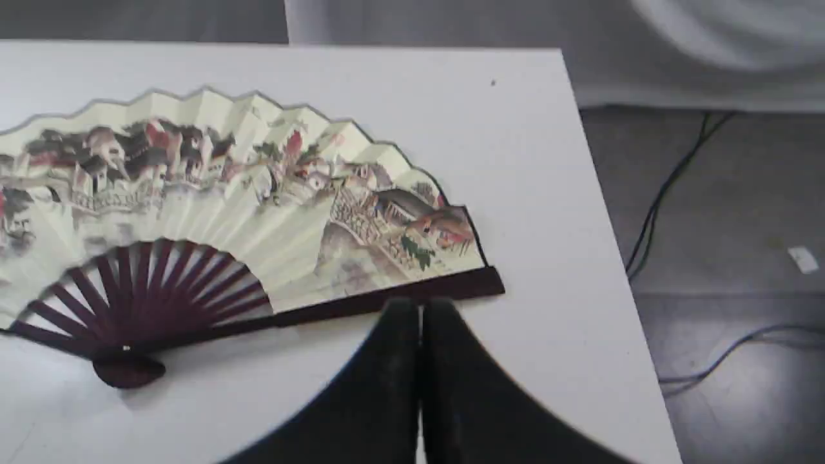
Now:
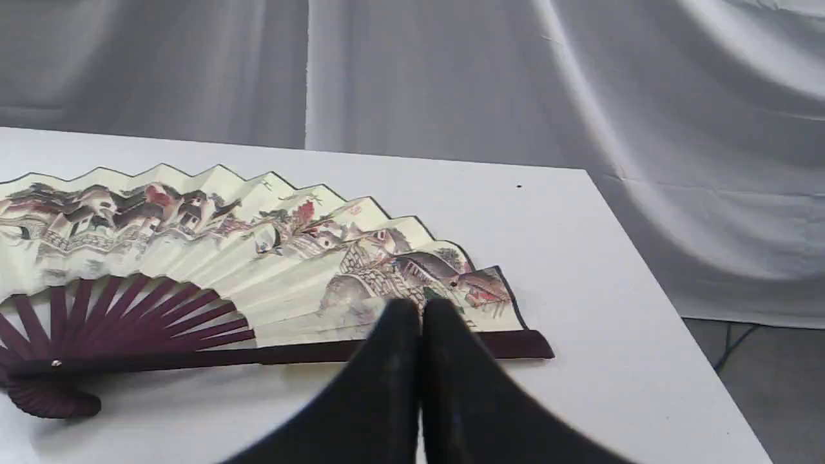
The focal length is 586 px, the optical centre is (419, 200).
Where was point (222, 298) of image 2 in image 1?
[236, 260]
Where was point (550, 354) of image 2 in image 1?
[502, 290]
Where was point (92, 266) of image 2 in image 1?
[122, 230]
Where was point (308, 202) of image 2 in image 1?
[295, 132]
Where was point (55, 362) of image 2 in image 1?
[125, 347]
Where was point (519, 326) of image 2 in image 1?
[481, 262]
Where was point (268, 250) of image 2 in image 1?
[267, 197]
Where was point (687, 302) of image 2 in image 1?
[669, 94]
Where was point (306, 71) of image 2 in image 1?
out of view
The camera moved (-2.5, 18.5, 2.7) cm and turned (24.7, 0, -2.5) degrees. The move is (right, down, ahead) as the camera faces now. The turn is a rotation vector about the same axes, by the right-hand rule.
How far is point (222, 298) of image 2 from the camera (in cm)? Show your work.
In image 1: (236, 260)
Lens distortion: small
With the camera's turn undone = (236, 260) rotated by (-24.7, 0, 2.5) degrees = (199, 536)
Shift in y = 536 - 298 = 238 px
Pixels from centre = 536 - 200 = 336 px
Depth = (focal length * move down - pixels from centre * move ahead) / shift = (586 * 18.5 - 336 * 2.7) / 238 = (10841 - 907.2) / 238 = 9933.8 / 238 = 41.7 cm
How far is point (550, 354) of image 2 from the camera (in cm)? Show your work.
In image 1: (502, 290)
Lens distortion: small
With the camera's turn undone = (502, 290) rotated by (-24.7, 0, 2.5) degrees = (506, 591)
Shift in y = 591 - 354 = 237 px
Pixels from centre = 591 - 200 = 391 px
Depth = (focal length * move down - pixels from centre * move ahead) / shift = (586 * 18.5 - 391 * 2.7) / 237 = (10841 - 1055.7) / 237 = 9785.3 / 237 = 41.3 cm
